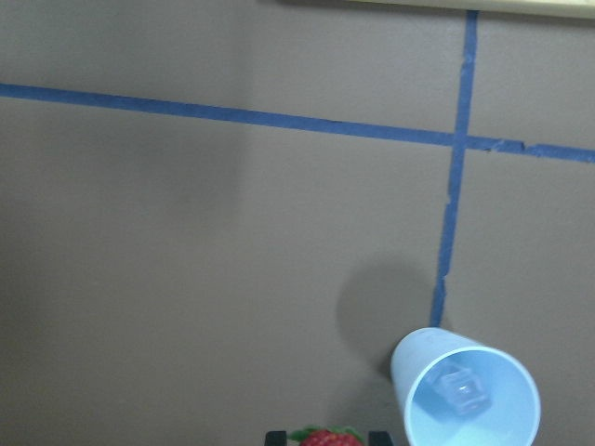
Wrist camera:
Prompt: At what distance from the camera does the point at 442,81 appear? [cm] Round it. Return JSON.
Response: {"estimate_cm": 32}

Prompt: Q: distance between the point at 503,171 and the point at 223,355? [cm] Round it. Return JSON.
Response: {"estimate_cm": 25}

Prompt: Depth of the point at 198,282 from the viewer? [cm] Round it. Return JSON.
Response: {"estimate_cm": 33}

